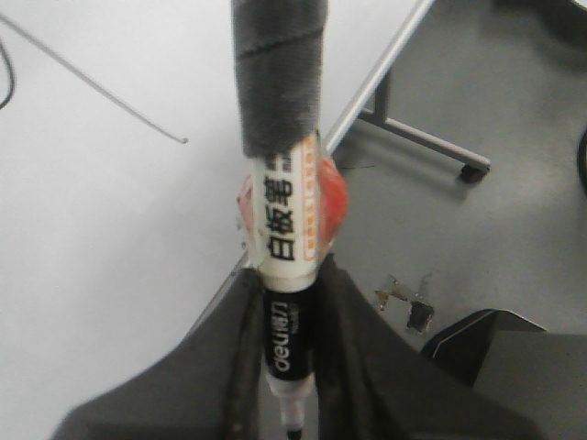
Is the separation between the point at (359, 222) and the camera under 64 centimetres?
no
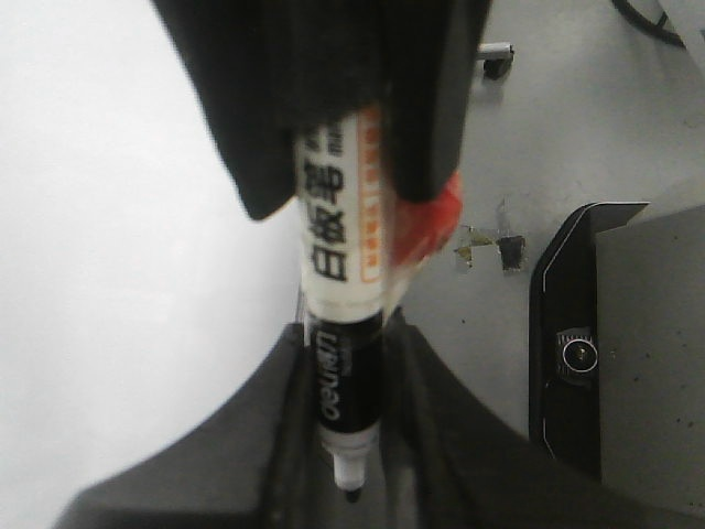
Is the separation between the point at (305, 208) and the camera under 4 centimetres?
no
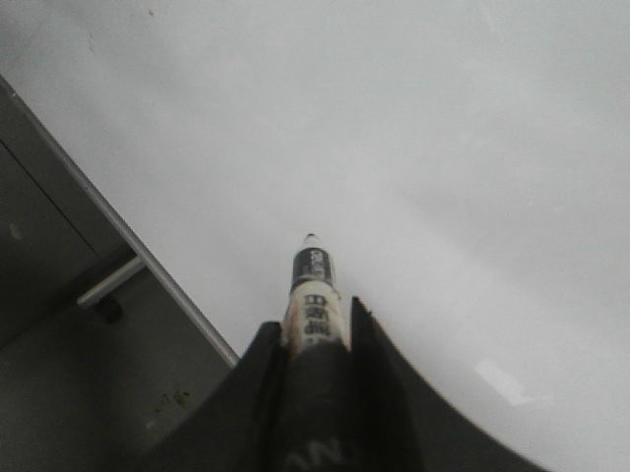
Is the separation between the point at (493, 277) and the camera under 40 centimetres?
yes
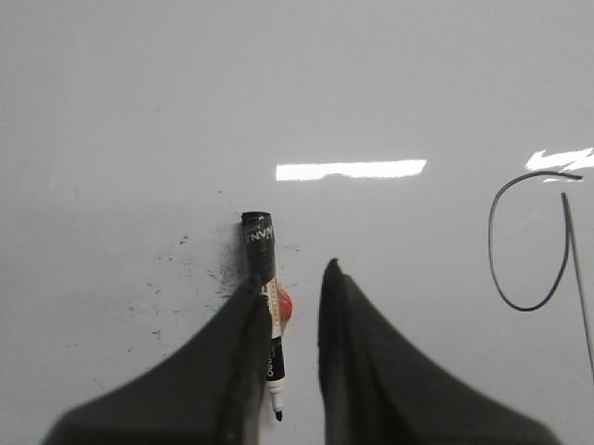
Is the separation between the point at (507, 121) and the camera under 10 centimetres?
no
